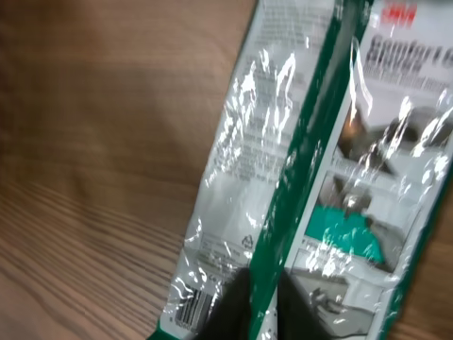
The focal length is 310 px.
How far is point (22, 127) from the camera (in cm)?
31.7
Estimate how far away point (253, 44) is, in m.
0.201
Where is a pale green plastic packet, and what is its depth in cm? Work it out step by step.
Pixel: (365, 76)
Edges: (218, 130), (441, 201)
Size in pixels = sqrt((441 - 218)**2 + (201 - 130)**2) = 234 px
True size ~ 14.0 cm
Distance from the camera = focal length * true size / size in pixels = 310 * 14.0 / 234 = 18.5 cm
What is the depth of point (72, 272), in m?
0.281
